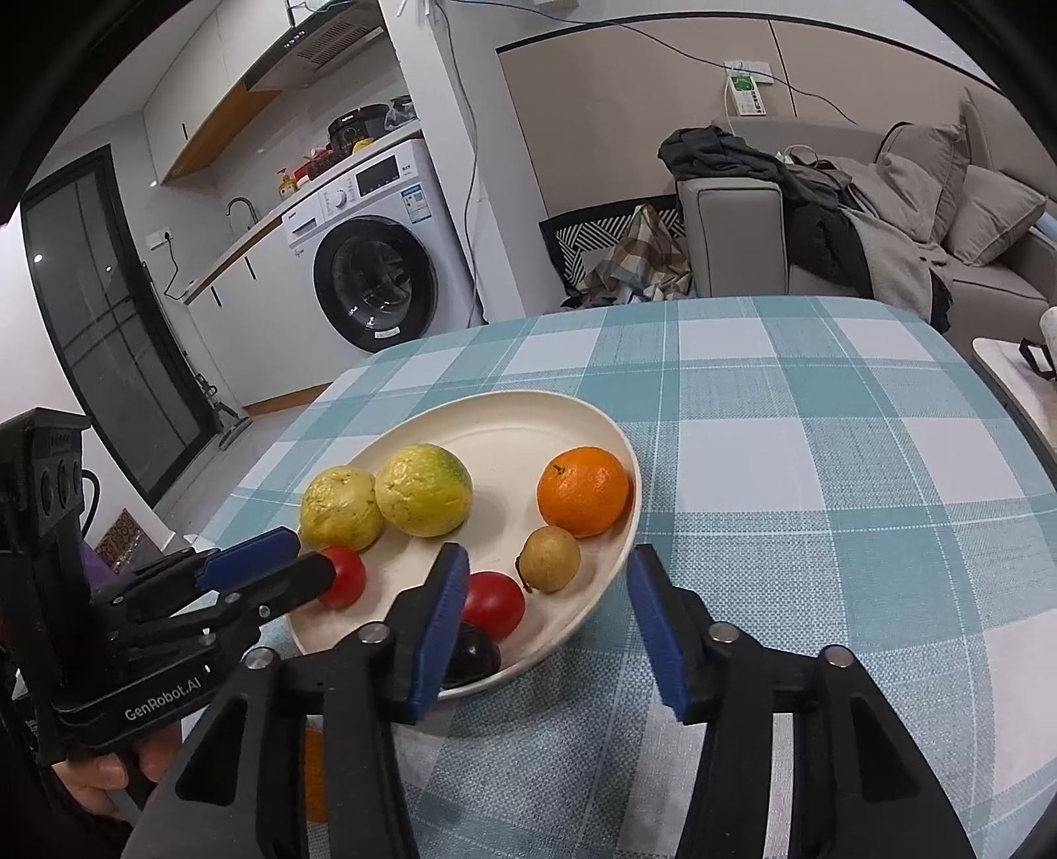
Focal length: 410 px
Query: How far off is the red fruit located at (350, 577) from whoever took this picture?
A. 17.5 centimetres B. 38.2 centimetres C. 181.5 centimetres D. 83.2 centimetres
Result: A
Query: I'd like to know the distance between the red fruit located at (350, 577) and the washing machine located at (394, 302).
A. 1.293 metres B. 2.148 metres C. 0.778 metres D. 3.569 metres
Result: A
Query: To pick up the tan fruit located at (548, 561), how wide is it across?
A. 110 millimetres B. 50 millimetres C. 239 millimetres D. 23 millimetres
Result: D
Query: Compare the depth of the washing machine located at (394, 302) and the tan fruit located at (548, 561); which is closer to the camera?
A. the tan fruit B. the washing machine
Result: A
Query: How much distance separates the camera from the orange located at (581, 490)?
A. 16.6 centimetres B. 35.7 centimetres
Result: A
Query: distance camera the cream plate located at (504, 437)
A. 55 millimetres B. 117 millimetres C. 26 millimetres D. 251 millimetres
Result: D
